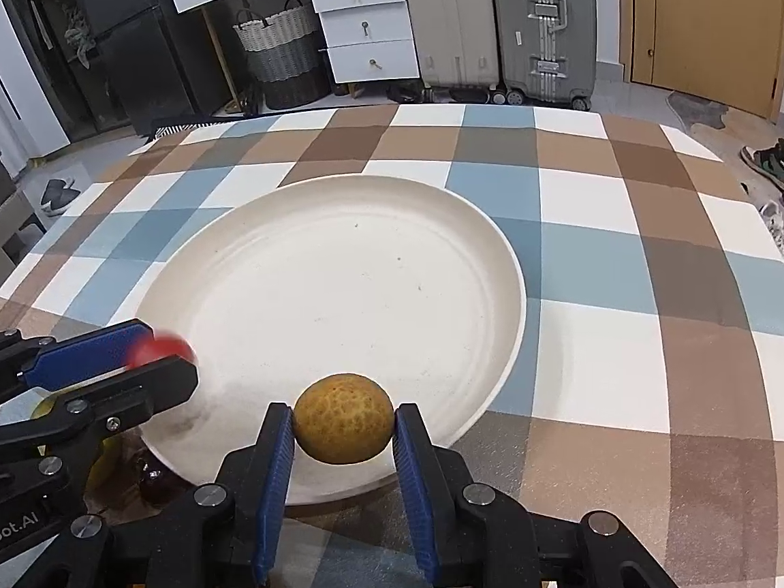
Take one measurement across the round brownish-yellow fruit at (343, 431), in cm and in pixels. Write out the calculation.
Actual span ~ 2.6 cm
Edges: (343, 373), (343, 465)
Apparent span = 465 - 373 = 92 px
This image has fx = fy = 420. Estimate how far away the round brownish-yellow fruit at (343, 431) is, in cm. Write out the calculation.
Depth = focal length * actual span / apparent span = 420 * 2.6 / 92 = 11.9 cm
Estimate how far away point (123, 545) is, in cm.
6.6
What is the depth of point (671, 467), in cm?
12.2
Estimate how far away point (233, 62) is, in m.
1.679
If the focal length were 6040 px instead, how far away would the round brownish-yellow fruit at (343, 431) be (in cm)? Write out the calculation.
Depth = focal length * actual span / apparent span = 6040 * 2.6 / 92 = 170.7 cm
